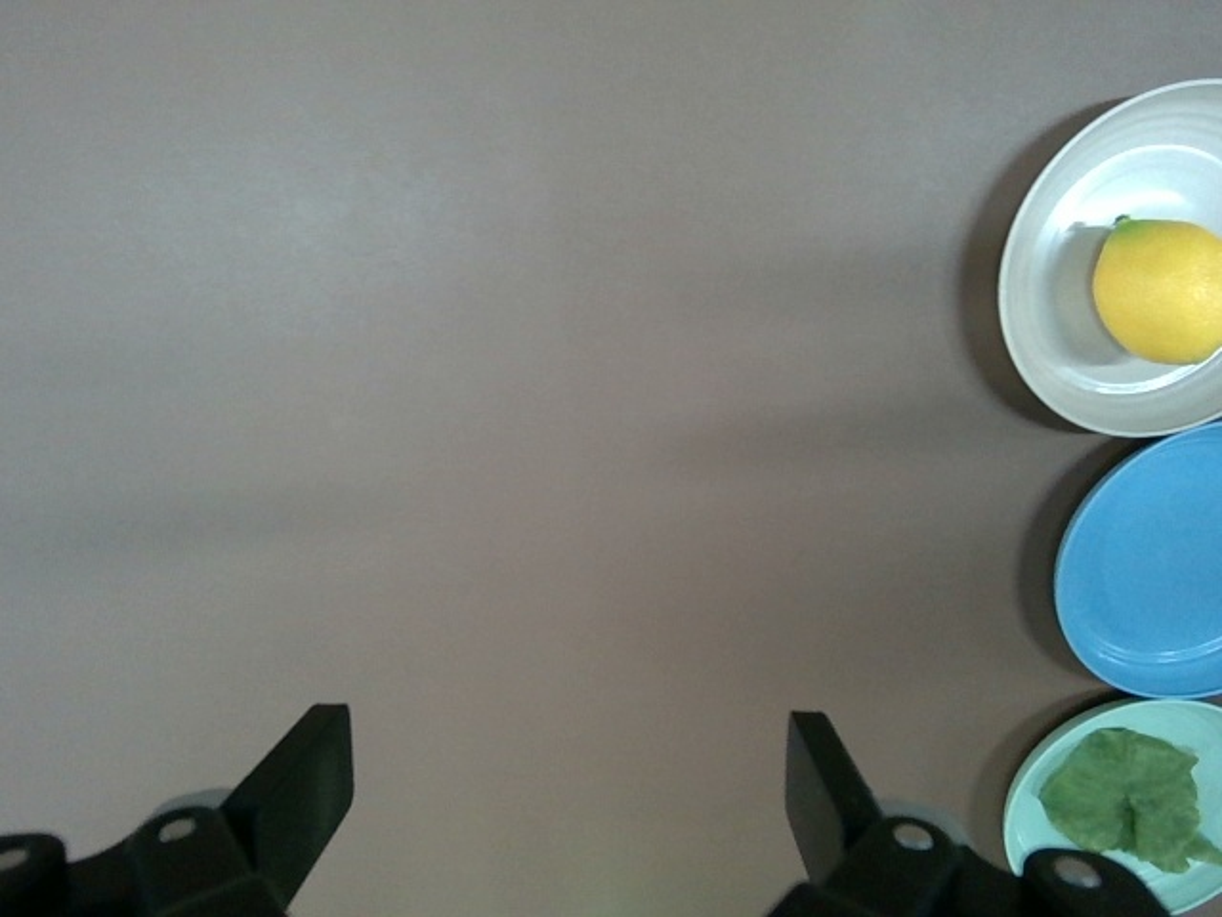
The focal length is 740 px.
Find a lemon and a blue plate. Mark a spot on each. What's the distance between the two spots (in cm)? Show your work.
Lemon: pixel (1156, 287), depth ≈ 39.2 cm
Blue plate: pixel (1138, 562), depth ≈ 49.5 cm
Difference in the image plane ≈ 17.3 cm
Depth difference = 49.5 − 39.2 = 10.3 cm
Straight-line distance = √(difference in the image plane² + depth difference²) = √(17.3² + 10.3²) = 20.1 cm
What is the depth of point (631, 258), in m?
0.440
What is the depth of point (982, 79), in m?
0.415
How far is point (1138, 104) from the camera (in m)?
0.401
